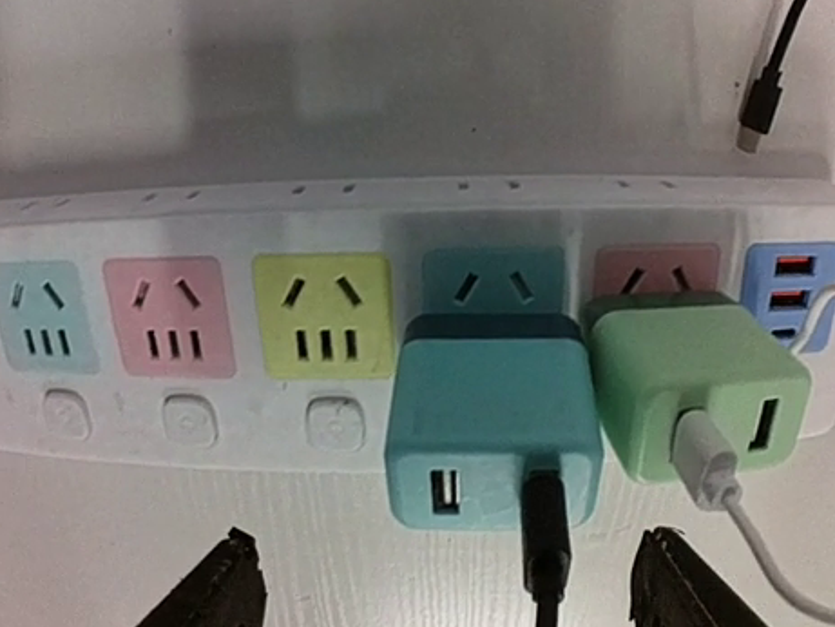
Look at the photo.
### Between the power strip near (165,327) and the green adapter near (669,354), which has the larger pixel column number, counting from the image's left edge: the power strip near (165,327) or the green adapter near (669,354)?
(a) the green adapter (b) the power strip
a

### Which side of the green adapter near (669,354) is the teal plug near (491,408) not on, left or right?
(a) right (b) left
a

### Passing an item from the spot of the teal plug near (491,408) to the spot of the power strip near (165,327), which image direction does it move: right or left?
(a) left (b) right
a

